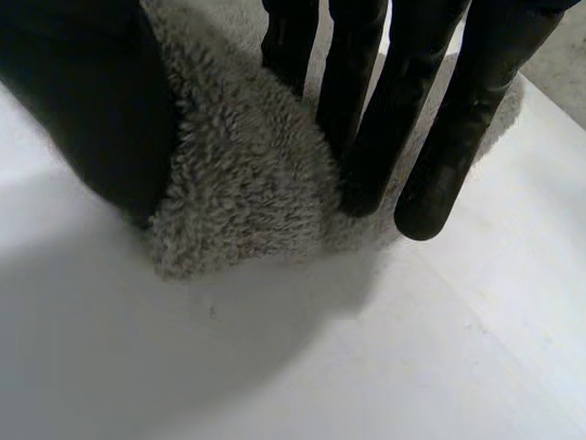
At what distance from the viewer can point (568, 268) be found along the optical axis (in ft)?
0.84

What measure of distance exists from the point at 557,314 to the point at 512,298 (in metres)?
0.03

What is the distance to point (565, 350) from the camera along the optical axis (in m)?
0.20

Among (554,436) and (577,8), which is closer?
(554,436)

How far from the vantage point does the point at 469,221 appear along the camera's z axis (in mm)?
229

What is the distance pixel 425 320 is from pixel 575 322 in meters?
0.11

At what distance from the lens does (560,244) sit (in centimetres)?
27.3

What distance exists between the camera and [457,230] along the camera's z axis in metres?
0.22

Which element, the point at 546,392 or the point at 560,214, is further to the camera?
the point at 560,214

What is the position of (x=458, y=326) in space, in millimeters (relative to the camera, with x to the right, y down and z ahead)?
(67, 43, 171)

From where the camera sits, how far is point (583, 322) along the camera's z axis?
22.4 cm

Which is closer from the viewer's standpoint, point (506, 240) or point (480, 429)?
point (480, 429)

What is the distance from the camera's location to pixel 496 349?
17.5 cm

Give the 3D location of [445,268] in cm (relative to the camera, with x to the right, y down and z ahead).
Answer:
(6.9, 2.2, 19.2)

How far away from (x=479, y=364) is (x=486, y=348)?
1.1cm

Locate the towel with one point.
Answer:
(238, 179)

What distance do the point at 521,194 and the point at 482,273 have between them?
0.386 feet

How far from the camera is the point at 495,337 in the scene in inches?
7.04
